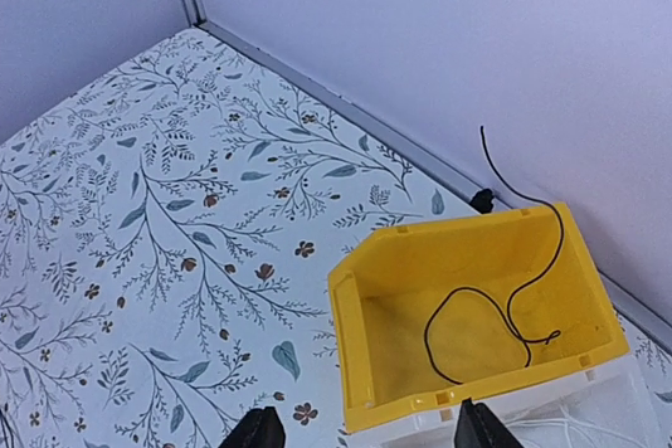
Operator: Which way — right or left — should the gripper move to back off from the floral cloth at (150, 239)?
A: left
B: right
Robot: B: right
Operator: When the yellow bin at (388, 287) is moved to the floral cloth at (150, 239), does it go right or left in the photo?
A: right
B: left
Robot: B: left
